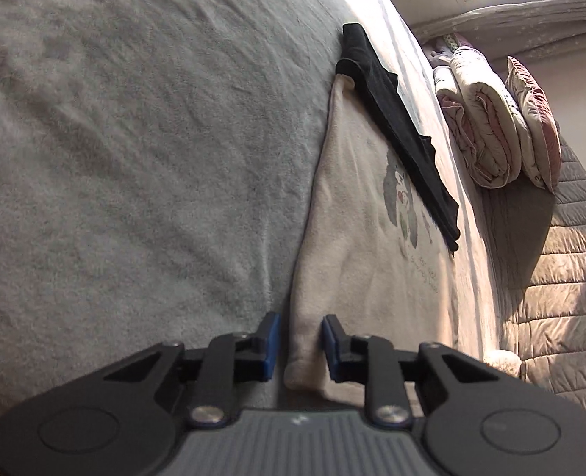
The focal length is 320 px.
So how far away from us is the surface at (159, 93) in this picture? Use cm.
12.5

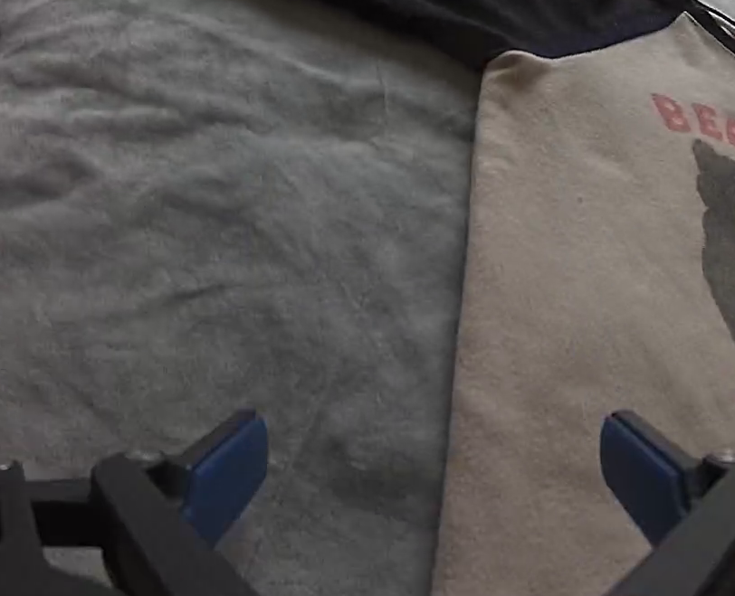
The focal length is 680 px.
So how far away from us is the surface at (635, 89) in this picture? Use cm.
30.2

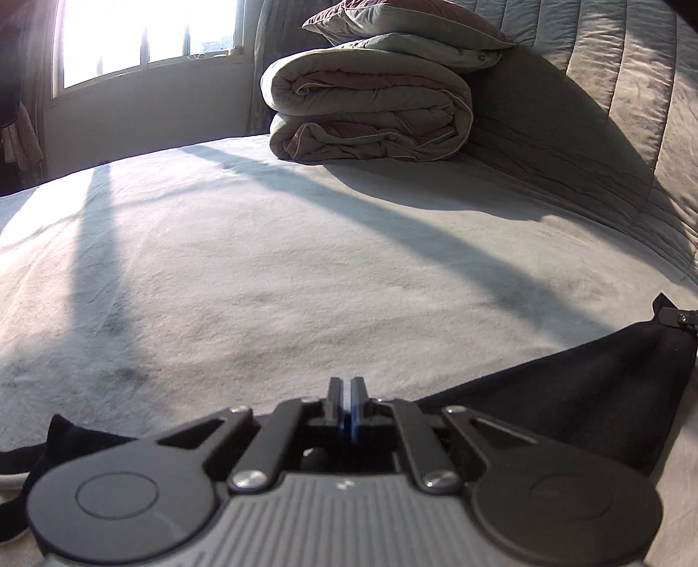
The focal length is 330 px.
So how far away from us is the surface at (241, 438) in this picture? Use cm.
8.2

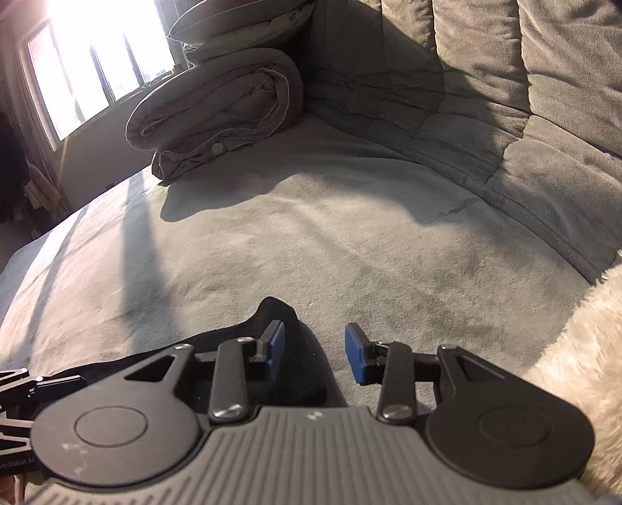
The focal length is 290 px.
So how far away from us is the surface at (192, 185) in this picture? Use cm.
59.8

